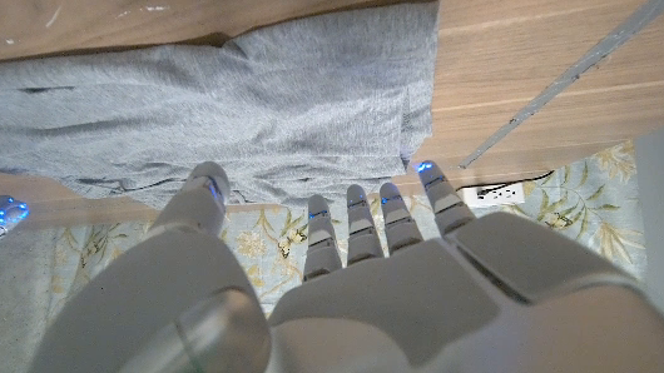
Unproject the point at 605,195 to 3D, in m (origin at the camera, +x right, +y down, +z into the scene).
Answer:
(0.645, 0.021, 0.661)

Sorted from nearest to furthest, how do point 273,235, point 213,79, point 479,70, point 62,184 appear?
point 213,79 < point 479,70 < point 62,184 < point 273,235

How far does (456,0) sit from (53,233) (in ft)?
4.270

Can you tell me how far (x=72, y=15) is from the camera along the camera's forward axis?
0.145 m

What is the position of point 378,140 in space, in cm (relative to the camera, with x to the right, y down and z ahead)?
(4.5, -4.0, 27.2)

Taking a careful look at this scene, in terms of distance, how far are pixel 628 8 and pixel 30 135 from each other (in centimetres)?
43.4

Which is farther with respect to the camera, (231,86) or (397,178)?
(397,178)

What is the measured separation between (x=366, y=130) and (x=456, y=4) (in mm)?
122

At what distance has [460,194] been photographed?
0.693 meters

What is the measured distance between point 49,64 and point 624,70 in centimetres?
41.2

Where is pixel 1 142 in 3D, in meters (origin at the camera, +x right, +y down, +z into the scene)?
(-0.281, -0.034, 0.237)

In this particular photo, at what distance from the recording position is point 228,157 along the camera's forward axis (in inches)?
12.89

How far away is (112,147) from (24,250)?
977 millimetres

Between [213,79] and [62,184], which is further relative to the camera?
[62,184]

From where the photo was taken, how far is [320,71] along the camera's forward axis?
19.3cm

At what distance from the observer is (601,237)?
65.6 centimetres

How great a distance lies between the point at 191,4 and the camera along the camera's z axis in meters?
0.144

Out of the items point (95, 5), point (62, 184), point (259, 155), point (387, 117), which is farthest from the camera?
point (62, 184)

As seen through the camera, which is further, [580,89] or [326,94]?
[580,89]

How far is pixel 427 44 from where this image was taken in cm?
17.8

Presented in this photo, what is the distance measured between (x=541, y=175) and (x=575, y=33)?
0.533 m

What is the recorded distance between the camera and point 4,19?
144 millimetres

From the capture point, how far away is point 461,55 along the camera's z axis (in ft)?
0.655
